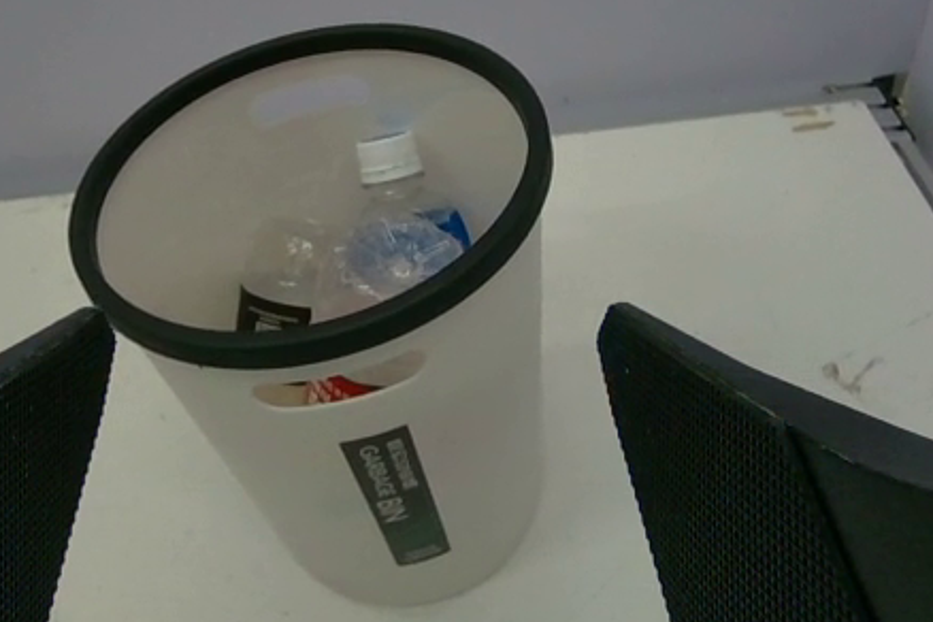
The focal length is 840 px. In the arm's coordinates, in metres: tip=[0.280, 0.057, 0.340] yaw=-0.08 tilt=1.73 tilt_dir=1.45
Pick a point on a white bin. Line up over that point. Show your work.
White bin: pixel (399, 490)
Spot straight below the gripper: below the image
Gap right in the image ≈ -0.027 m
Gap up in the image ≈ 0.082 m
Image right, in the arm's axes = (cos(yaw), sin(yaw)) = (cos(-0.08), sin(-0.08)) = (0.997, -0.080)
Image up, in the arm's axes = (-sin(yaw), cos(yaw)) = (0.080, 0.997)
Move = gap right × image right + gap up × image up = -0.027 × (0.997, -0.080) + 0.082 × (0.080, 0.997) = (-0.020, 0.084) m
New position = tip + move = (0.280, 0.057) + (-0.020, 0.084) = (0.260, 0.141) m
Distance to move = √((-0.020)² + 0.084²) = 0.086 m
Already lined up (within 0.02 m)? 0.086 ≥ 0.02, so no
